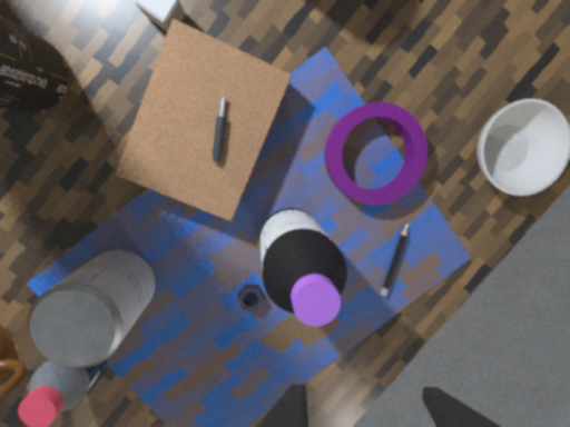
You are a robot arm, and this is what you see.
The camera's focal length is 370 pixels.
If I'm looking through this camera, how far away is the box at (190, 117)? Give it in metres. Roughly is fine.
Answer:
~0.35 m
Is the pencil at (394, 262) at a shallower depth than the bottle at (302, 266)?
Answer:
no
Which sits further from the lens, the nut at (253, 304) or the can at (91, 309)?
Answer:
the nut
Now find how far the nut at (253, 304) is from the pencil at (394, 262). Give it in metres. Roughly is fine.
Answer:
~0.17 m
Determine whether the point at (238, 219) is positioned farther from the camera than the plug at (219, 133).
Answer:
yes
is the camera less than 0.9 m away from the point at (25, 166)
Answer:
yes
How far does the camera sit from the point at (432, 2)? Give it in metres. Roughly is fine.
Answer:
~0.39 m
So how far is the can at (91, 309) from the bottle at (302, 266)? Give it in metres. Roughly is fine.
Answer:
~0.18 m
